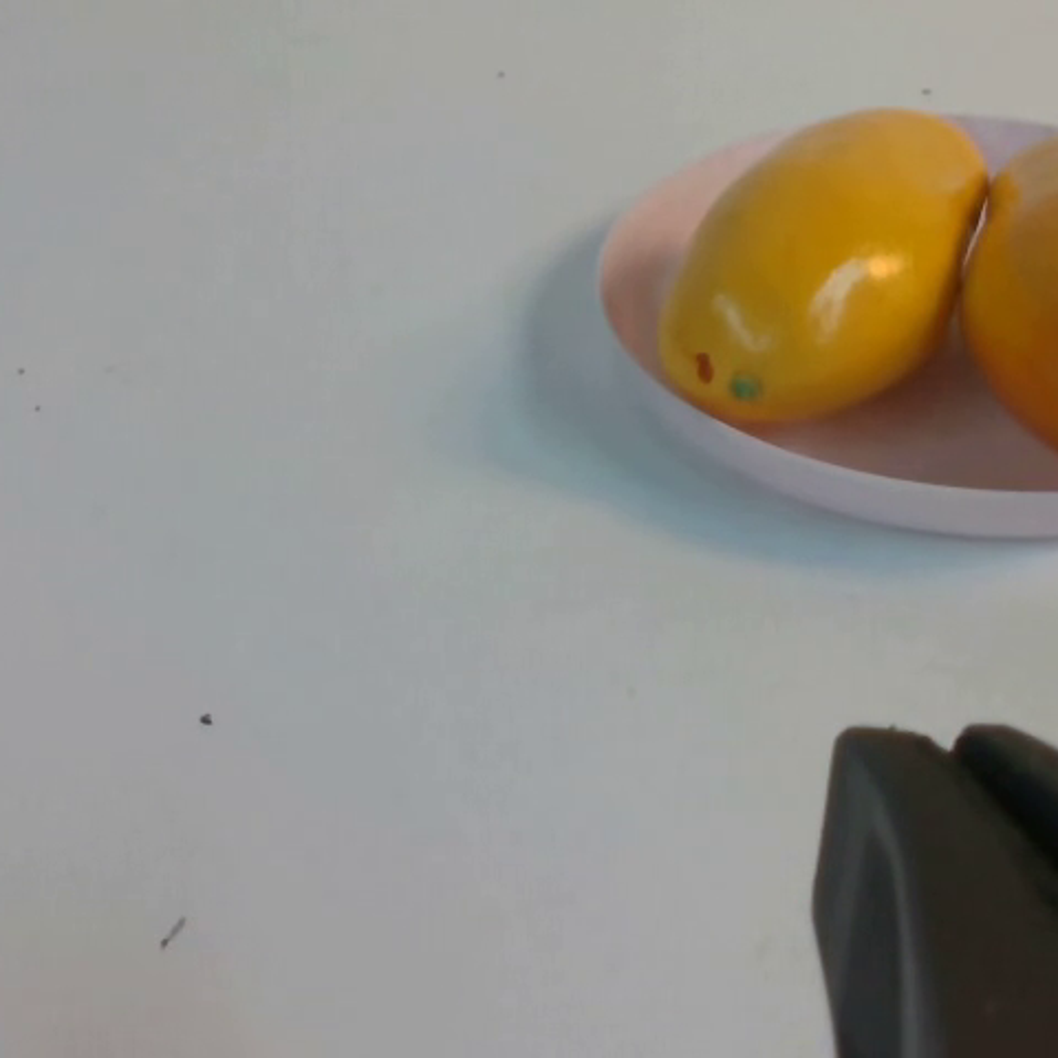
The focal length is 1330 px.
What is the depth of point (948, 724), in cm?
26.8
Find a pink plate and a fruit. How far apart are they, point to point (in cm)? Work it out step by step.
Pink plate: pixel (929, 457), depth ≈ 32.1 cm
Fruit: pixel (812, 296), depth ≈ 29.8 cm
Offset in the image plane ≈ 4.9 cm
Depth offset = 32.1 - 29.8 = 2.3 cm
Straight-line distance = sqrt(offset in the image plane^2 + depth offset^2) = sqrt(4.9^2 + 2.3^2) = 5.4 cm
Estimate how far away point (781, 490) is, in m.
0.311
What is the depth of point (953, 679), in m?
0.276
